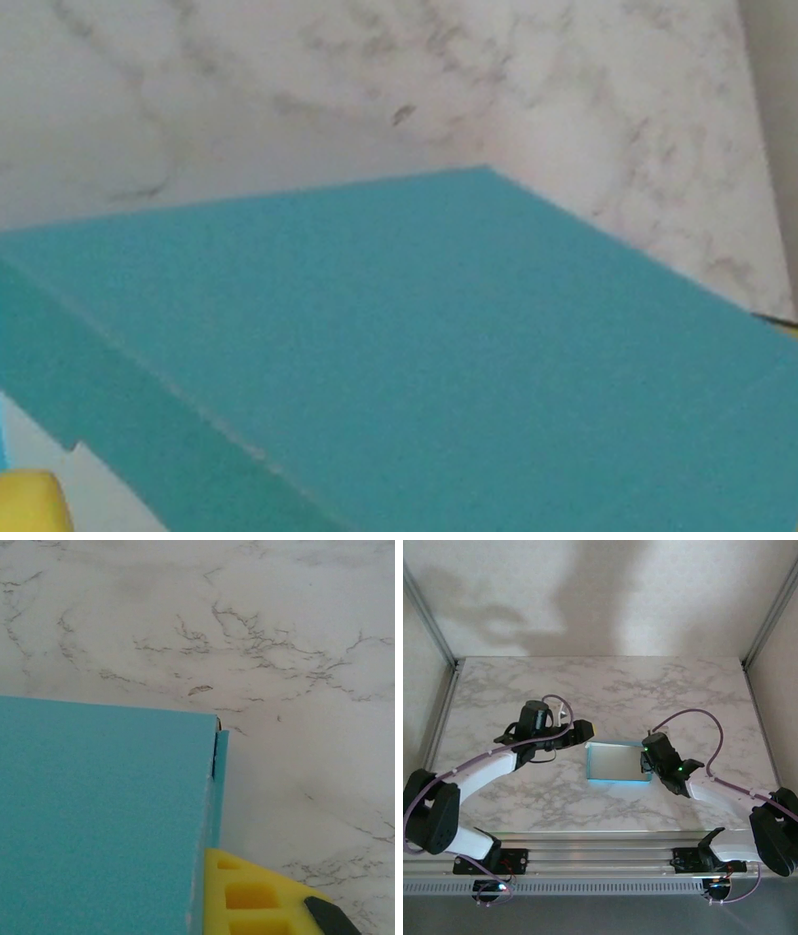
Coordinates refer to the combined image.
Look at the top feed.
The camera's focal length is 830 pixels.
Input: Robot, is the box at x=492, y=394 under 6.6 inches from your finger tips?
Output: yep
